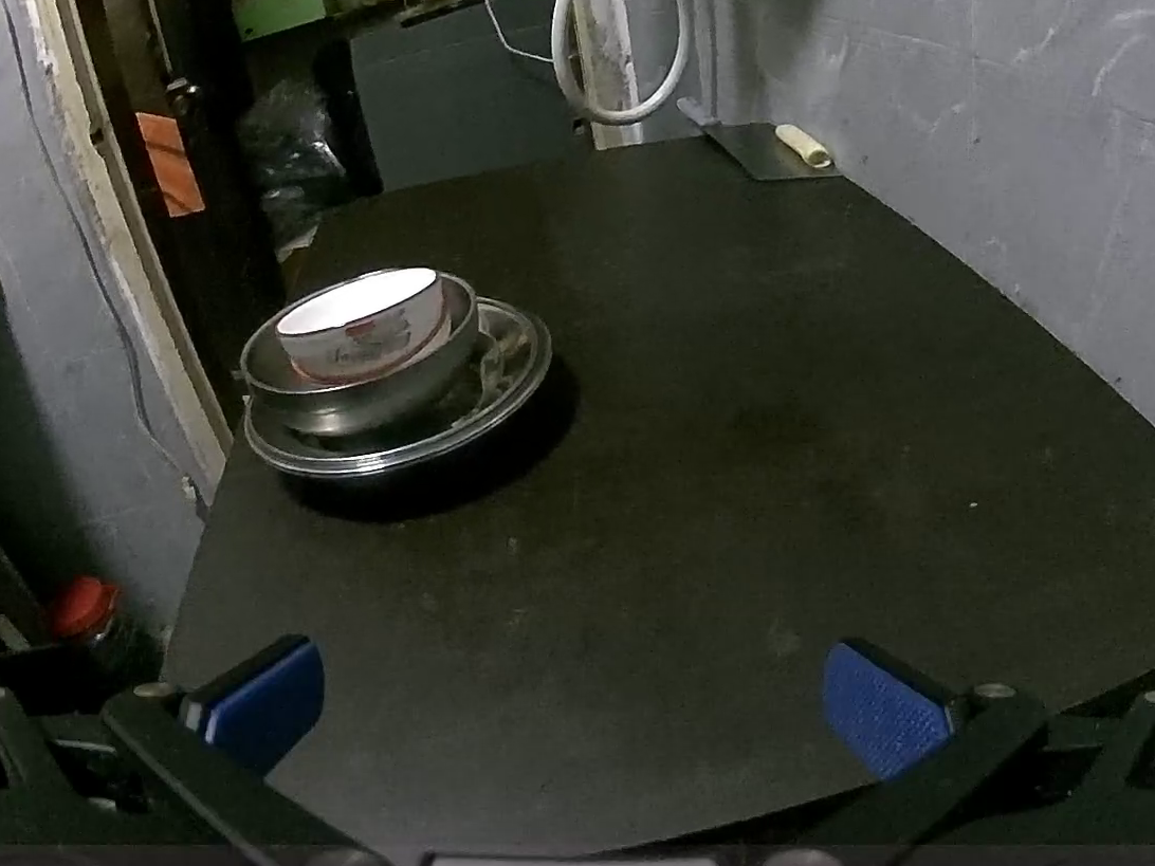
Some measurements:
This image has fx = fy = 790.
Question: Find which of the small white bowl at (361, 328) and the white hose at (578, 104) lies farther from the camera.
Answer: The white hose is the farther one.

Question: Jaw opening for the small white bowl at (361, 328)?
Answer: About 8.1 centimeters across.

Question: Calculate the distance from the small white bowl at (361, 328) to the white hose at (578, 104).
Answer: They're about 63.5 centimeters apart.

